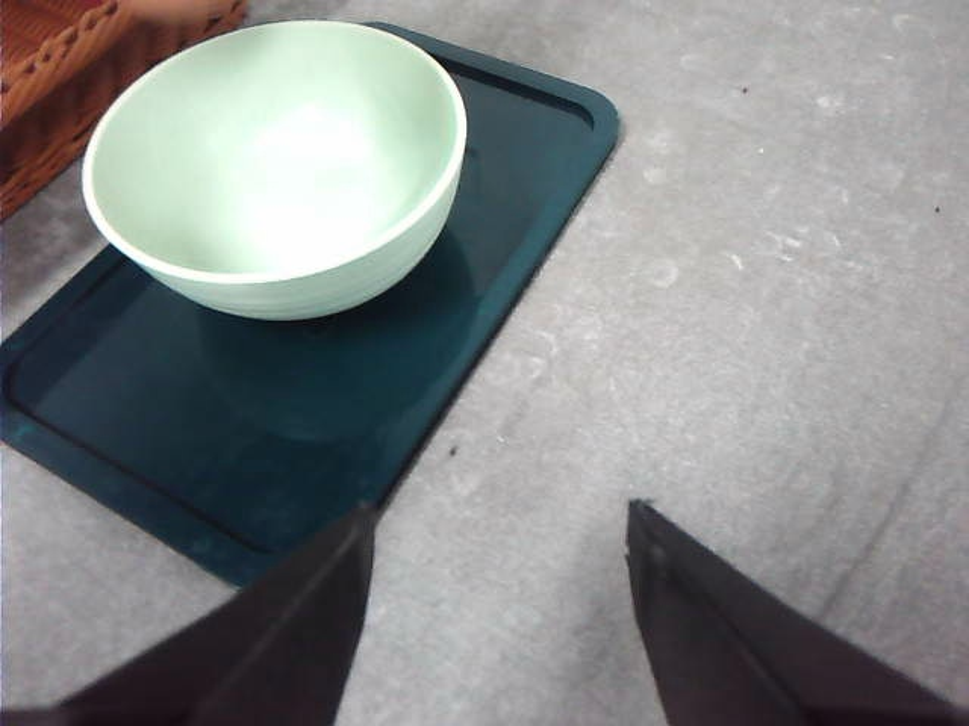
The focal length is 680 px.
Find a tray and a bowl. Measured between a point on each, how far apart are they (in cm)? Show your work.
Tray: at (500, 244), depth: about 29.0 cm
Bowl: at (276, 165), depth: about 29.3 cm
Offset in the image plane: about 10.1 cm
Depth offset = 29.3 - 29.0 = 0.3 cm
Straight-line distance = sqrt(offset in the image plane^2 + depth offset^2) = sqrt(10.1^2 + 0.3^2) = 10.1 cm
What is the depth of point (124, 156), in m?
0.246
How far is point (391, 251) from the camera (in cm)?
22.5
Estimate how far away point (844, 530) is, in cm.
22.9
